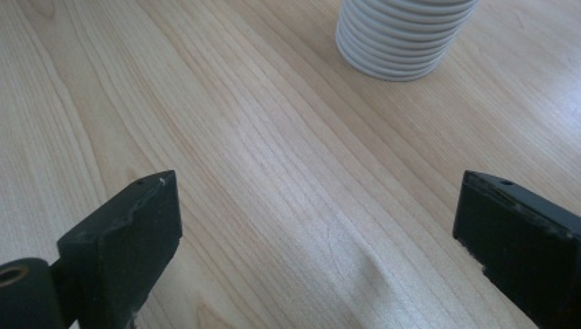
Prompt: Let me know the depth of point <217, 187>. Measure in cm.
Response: 14.7

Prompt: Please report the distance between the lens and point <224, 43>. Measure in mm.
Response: 195

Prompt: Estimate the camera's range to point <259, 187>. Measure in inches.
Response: 5.8

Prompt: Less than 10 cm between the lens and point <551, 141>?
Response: No.

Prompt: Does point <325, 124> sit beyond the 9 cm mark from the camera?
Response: Yes.

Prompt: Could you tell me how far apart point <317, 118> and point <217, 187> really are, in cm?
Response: 6.8

